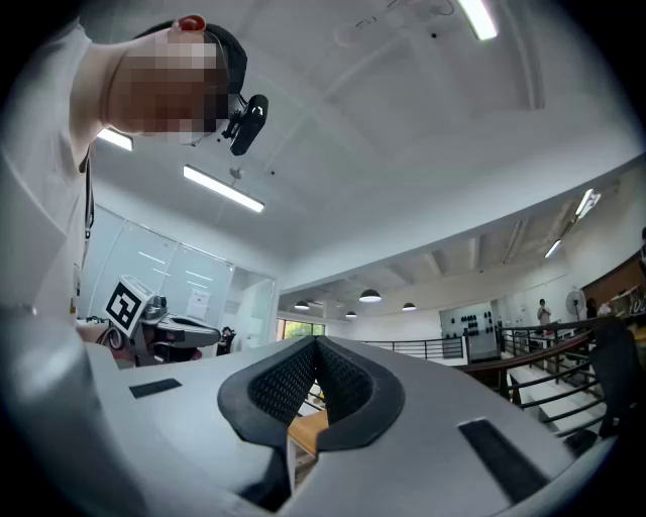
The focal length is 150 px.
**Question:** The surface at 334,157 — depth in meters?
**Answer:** 2.18 m.

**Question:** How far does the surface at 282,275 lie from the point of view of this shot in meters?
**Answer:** 3.41 m.

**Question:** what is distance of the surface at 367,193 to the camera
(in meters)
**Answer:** 2.37 m.

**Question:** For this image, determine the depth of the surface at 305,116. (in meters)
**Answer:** 1.65 m.

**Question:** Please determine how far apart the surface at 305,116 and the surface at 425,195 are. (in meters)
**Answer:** 1.90 m.

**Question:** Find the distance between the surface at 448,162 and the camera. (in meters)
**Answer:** 1.44 m.

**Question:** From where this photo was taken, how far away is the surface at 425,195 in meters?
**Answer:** 1.60 m.

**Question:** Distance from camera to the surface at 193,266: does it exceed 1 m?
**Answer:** Yes.

